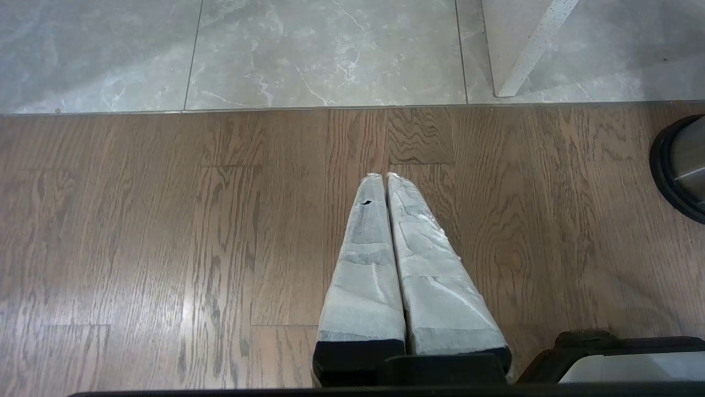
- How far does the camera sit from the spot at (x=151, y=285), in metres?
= 0.669
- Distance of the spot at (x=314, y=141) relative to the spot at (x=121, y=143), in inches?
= 16.1
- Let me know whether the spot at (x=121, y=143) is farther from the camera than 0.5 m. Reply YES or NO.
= YES
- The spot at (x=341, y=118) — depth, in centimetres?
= 76.2
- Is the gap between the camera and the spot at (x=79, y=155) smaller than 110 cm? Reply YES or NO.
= YES
